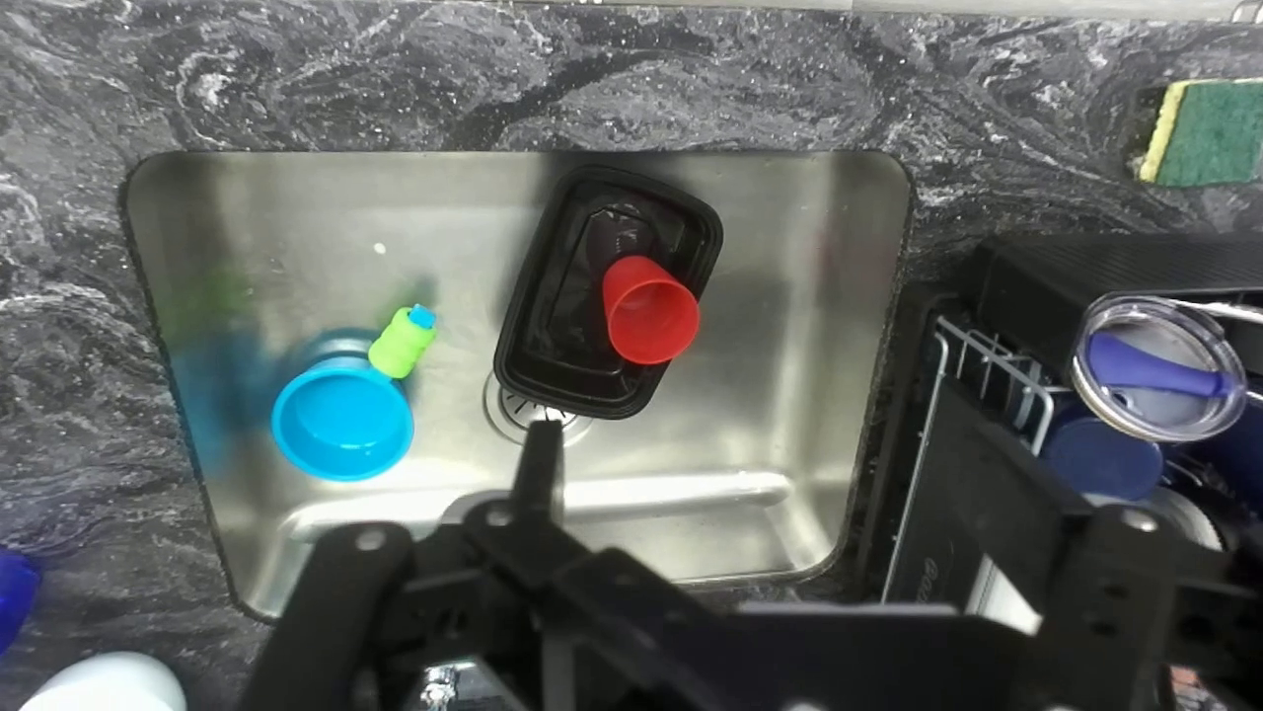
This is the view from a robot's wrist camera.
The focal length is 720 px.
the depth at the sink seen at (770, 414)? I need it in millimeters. 759 millimeters
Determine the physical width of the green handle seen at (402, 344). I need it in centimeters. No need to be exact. 4 centimeters
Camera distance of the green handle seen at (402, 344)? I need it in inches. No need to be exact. 25 inches
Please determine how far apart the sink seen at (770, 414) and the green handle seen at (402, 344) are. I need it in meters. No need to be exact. 0.38 meters
